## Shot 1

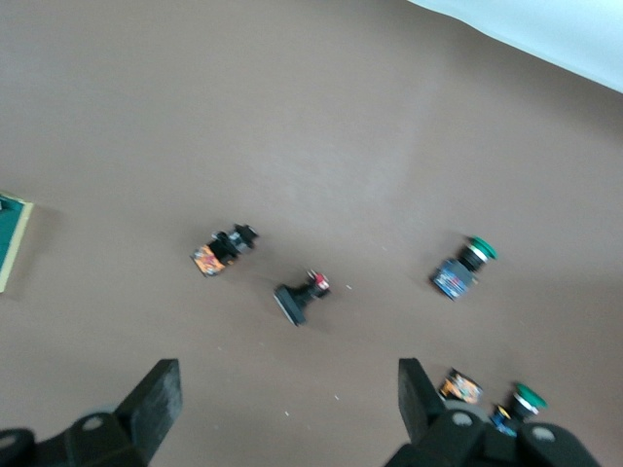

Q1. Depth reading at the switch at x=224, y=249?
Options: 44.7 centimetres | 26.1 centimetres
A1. 44.7 centimetres

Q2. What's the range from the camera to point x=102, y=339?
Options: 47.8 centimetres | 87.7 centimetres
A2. 47.8 centimetres

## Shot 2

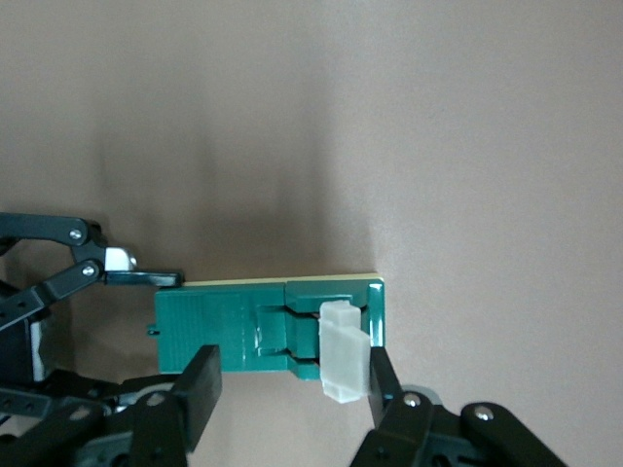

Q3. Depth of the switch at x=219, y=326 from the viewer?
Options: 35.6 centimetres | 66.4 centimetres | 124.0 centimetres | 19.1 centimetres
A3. 19.1 centimetres

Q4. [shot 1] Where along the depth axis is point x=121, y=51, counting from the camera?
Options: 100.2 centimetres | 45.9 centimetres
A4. 45.9 centimetres

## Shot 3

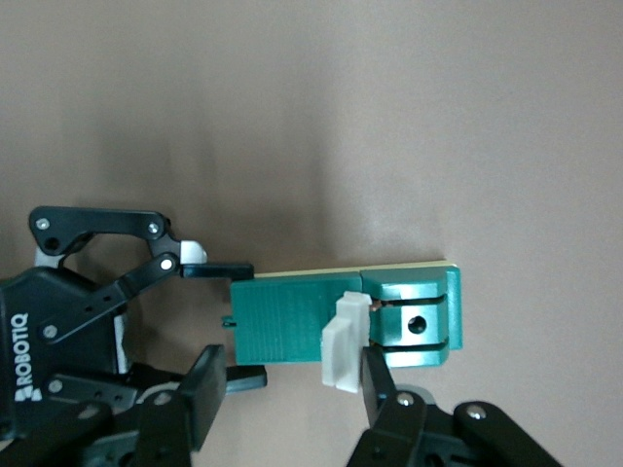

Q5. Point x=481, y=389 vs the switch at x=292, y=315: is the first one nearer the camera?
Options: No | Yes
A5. No

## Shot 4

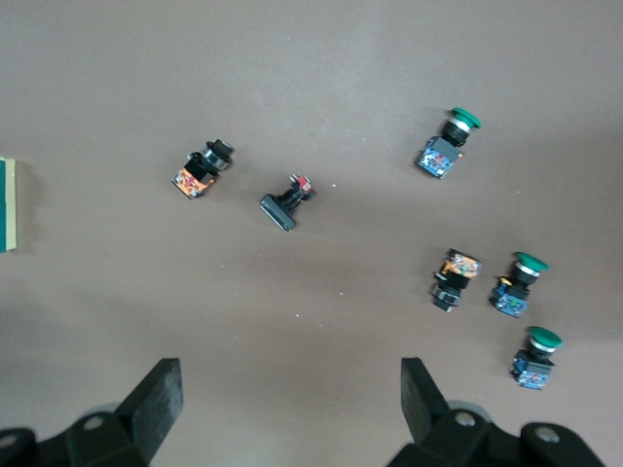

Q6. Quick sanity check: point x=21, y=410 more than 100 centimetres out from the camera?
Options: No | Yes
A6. No

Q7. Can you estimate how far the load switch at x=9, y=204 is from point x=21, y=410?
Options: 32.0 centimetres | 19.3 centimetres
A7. 32.0 centimetres

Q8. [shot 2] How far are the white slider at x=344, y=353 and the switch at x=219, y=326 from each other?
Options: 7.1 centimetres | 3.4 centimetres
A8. 7.1 centimetres

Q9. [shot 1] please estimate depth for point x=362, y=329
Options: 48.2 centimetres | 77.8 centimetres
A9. 48.2 centimetres

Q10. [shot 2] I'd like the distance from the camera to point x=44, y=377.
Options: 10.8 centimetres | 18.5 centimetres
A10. 18.5 centimetres

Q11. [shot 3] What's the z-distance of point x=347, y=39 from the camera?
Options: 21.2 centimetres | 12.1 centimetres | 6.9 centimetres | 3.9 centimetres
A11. 21.2 centimetres

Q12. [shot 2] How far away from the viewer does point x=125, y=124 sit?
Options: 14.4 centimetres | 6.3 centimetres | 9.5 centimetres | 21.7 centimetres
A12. 21.7 centimetres

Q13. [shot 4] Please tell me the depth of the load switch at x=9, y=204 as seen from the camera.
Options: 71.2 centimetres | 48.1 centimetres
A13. 48.1 centimetres

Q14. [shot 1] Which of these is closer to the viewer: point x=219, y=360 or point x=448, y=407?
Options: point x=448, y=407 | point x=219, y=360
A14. point x=448, y=407

